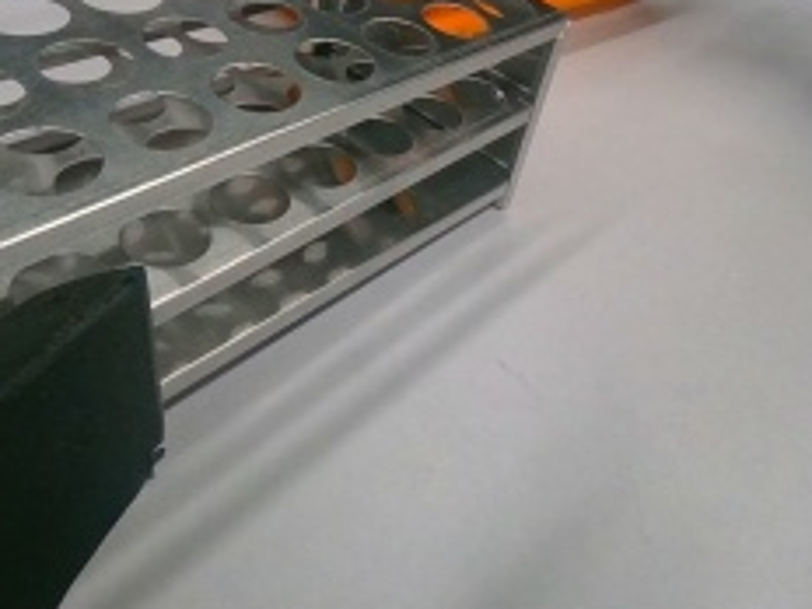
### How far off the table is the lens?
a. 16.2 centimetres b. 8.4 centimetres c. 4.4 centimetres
a

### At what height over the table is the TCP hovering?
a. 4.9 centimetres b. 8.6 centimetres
b

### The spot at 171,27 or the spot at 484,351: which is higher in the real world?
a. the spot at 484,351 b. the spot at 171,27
b

